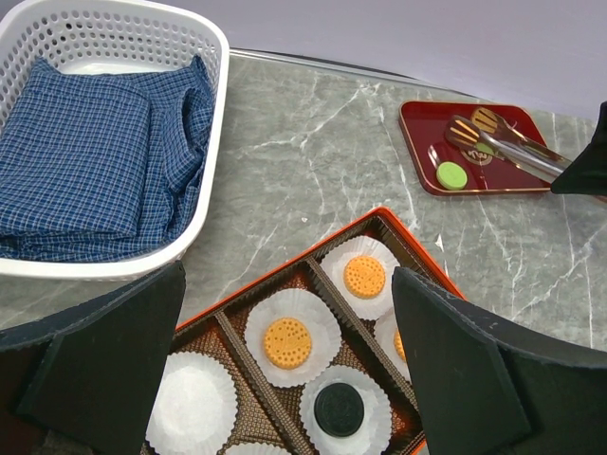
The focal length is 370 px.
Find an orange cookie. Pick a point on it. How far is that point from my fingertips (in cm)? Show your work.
Where the fingertips would meet: at (287, 274), depth ≈ 14.9 cm
Orange cookie: at (287, 341), depth ≈ 36.4 cm
Forward = object depth − fingertip depth = 36.4 − 14.9 = 21.5 cm
Right of the fingertips ≈ -0.8 cm
Down from the fingertips ≈ 9.2 cm
Total distance = √(forward² + right² + down²) = √(21.5² + (-0.8)² + 9.2²) = 23.4 cm
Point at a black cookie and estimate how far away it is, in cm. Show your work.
Position in the image: (338, 403)
Opposite edges: (314, 409), (363, 409)
Size in pixels = 363 − 314 = 49 px
True size ≈ 4.7 cm
Depth = focal length × true size / size in pixels = 370 × 4.7 / 49 = 35.5 cm
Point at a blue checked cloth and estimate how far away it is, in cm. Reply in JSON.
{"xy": [115, 196], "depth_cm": 36.3}
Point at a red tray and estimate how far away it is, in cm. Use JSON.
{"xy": [491, 175], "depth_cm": 54.3}
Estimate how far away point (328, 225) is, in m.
0.454
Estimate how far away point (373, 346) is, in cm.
34.7
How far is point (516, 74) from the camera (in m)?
0.609
